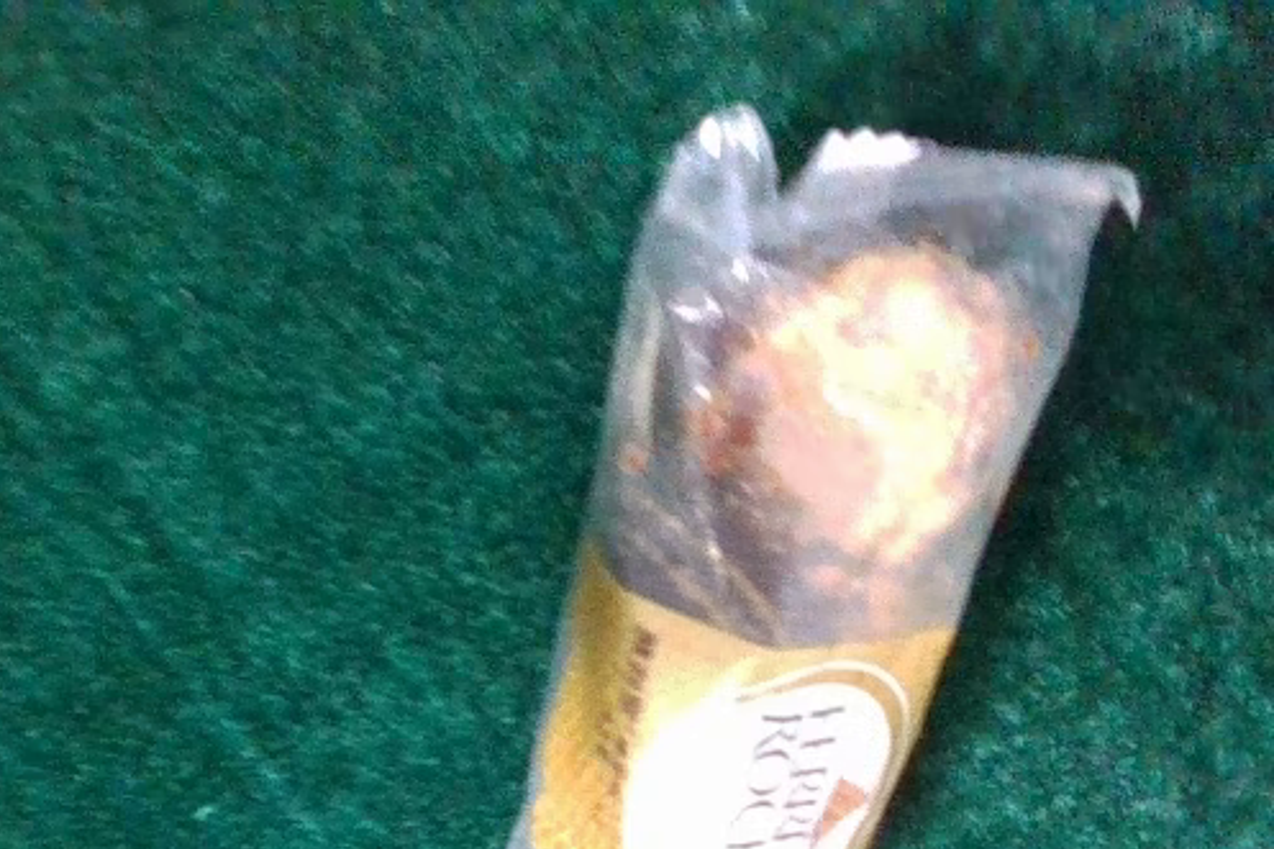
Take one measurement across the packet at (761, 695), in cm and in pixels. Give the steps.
Physical span ~ 3.9 cm
Opposite edges: (564, 621), (909, 752)
Apparent span = sqrt((909 - 564)**2 + (752 - 621)**2) = 369 px
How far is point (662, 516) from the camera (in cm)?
15.0
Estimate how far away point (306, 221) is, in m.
0.181
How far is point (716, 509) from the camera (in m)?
0.146
